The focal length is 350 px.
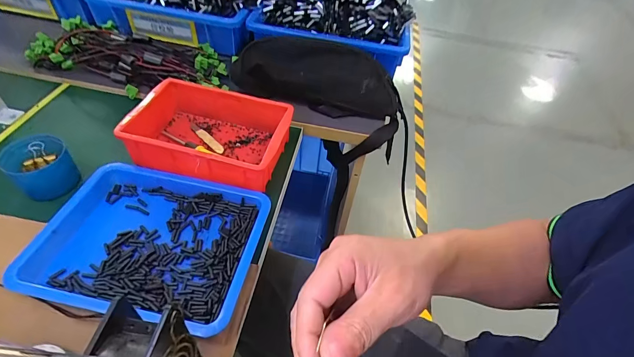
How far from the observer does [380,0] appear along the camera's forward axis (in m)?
0.593

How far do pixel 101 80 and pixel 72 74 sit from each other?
2.22 inches

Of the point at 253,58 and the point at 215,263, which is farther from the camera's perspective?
the point at 253,58

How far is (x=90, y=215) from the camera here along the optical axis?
0.402 metres

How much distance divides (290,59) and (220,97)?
5.48 inches

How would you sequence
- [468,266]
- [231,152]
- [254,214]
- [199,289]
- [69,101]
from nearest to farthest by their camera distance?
[468,266]
[199,289]
[254,214]
[231,152]
[69,101]

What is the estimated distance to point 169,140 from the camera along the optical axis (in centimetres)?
49.6

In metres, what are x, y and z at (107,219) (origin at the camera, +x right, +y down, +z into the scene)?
(-0.244, 0.048, 0.404)

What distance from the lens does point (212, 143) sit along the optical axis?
1.639 ft

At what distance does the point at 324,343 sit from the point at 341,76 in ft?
1.421

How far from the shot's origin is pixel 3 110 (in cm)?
51.2

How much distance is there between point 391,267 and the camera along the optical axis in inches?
9.60

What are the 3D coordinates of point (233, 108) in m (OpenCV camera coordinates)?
(-0.127, -0.106, 0.528)

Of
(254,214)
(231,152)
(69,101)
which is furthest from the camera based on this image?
(69,101)

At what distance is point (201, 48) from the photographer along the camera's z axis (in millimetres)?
639

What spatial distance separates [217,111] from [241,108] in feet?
0.141

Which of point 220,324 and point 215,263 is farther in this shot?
point 215,263

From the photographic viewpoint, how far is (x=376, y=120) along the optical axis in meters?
0.584

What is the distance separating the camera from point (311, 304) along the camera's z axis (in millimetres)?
221

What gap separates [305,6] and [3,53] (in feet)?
2.120

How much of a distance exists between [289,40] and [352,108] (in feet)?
0.486

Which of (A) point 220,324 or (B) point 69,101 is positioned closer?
(A) point 220,324

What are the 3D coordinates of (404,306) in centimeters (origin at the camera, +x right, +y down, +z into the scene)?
(5.8, 8.4, 22.9)
